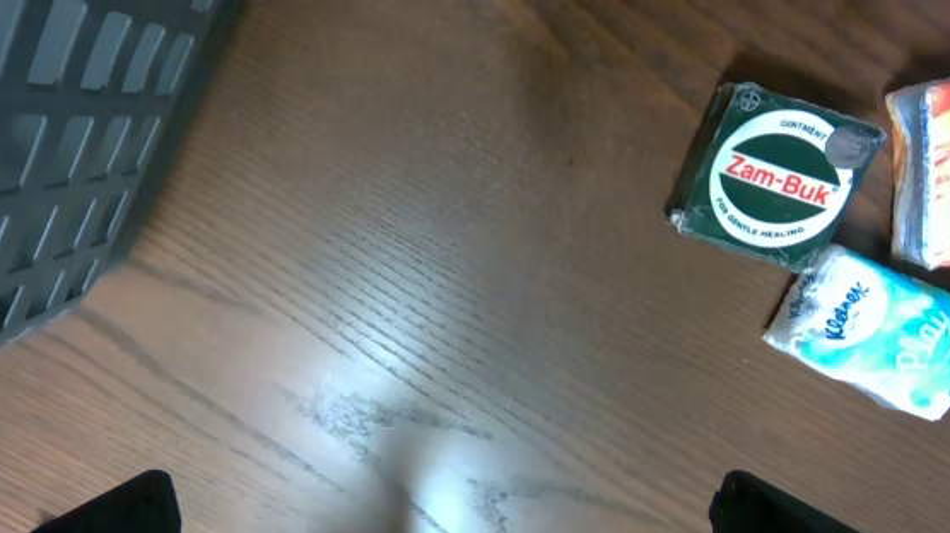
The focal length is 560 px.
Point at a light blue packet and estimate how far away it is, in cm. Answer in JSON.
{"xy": [873, 327], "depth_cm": 23.3}
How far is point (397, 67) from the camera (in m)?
0.26
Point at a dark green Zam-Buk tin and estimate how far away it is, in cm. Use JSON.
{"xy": [783, 154], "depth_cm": 22.6}
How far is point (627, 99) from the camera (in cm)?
25.1
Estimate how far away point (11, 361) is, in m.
0.33
